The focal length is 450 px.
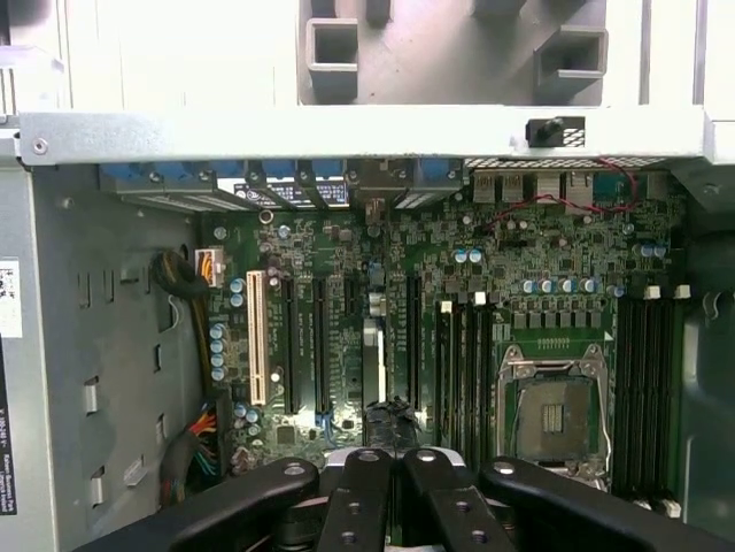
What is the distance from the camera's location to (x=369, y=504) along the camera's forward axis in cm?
8.6

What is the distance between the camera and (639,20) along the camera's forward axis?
0.310 m

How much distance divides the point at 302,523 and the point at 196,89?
296 mm

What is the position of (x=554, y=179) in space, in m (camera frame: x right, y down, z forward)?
(0.112, -0.060, 0.269)

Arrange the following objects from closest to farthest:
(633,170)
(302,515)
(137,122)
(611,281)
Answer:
1. (302,515)
2. (137,122)
3. (633,170)
4. (611,281)

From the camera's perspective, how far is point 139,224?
222mm

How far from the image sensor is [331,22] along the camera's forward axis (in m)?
0.259

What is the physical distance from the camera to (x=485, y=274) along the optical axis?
0.301m

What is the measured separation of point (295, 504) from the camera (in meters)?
0.093

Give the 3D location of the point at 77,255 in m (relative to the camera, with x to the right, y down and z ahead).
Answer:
(-0.111, -0.010, 0.172)

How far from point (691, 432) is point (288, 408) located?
0.896ft

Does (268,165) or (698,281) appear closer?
(268,165)

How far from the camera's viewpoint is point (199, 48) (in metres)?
0.303

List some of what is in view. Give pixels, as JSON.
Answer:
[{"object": "motherboard", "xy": [379, 334]}]

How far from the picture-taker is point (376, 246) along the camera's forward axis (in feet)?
0.978

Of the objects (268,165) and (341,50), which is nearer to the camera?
(268,165)

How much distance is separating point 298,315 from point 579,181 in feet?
0.634

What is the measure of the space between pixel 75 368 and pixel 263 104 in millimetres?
208
